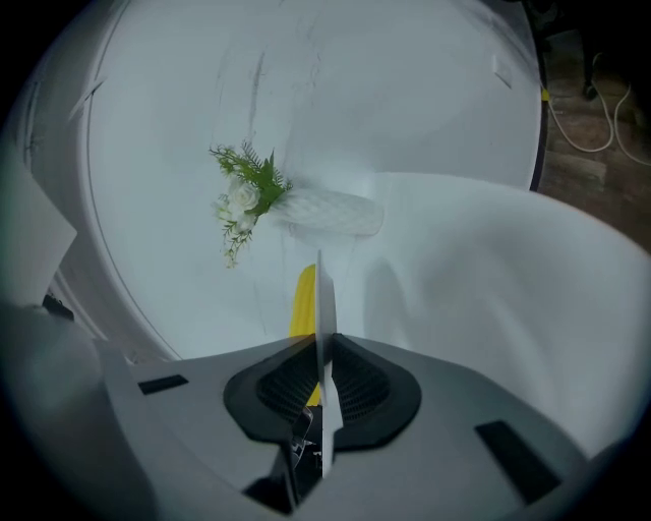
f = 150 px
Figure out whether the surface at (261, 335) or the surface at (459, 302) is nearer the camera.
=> The surface at (459, 302).
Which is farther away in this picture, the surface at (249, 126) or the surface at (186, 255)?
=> The surface at (186, 255).
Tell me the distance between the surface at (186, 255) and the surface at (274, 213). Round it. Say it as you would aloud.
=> Nineteen inches.
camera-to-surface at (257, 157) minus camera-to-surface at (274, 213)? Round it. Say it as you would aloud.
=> Two inches.
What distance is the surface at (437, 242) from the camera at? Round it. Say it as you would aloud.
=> Five inches.
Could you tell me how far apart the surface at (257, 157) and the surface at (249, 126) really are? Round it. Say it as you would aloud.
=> Three inches.
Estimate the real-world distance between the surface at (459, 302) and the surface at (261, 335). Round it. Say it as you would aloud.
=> Thirty-two inches.
